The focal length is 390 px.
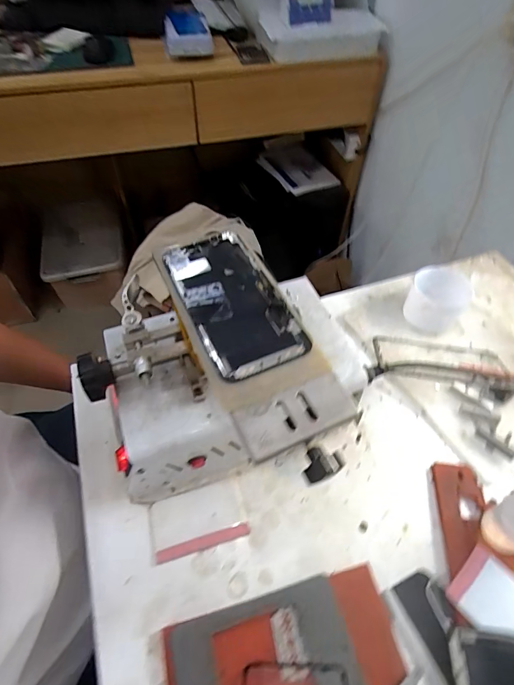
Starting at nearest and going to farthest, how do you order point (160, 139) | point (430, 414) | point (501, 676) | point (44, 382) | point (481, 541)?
point (501, 676), point (481, 541), point (430, 414), point (44, 382), point (160, 139)

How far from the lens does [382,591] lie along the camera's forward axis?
1.027 feet

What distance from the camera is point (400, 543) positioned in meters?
0.34

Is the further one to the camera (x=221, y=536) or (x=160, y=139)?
(x=160, y=139)

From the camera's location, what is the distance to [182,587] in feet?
1.03

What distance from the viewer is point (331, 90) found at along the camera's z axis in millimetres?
969

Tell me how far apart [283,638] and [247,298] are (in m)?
0.26

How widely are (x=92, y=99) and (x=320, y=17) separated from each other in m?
0.56

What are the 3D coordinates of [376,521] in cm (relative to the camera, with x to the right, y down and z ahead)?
(10.8, 16.1, 34.7)

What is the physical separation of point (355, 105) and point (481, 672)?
1131mm

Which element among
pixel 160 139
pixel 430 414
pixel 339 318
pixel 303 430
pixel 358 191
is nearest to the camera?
pixel 303 430

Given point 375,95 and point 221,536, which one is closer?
point 221,536

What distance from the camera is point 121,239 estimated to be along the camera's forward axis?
4.513 feet

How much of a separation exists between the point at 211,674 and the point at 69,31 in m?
1.32

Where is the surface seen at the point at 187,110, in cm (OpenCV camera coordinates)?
(-16.7, -56.0, 93.1)

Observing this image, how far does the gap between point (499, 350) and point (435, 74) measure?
2.372ft

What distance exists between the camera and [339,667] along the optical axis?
278mm

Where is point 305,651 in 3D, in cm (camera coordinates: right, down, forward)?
(3.6, 22.8, 28.5)

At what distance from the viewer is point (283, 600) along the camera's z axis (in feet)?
0.99

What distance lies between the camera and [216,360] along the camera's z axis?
0.854ft

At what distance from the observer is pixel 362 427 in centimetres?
39.8

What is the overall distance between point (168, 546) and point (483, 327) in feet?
1.38

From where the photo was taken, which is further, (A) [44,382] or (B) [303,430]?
(A) [44,382]
